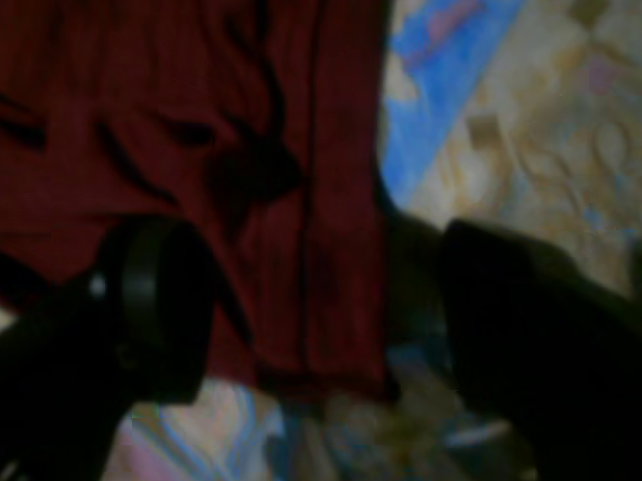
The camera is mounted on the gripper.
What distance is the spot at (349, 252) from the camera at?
roughly 108 mm
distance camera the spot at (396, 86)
roughly 103 mm
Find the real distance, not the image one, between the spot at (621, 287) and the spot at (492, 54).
roughly 54 mm
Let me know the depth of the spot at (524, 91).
roughly 95 mm
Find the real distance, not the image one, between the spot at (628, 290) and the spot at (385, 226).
roughly 51 mm
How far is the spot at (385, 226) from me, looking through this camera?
roughly 107 mm
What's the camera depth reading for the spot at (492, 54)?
roughly 96 mm
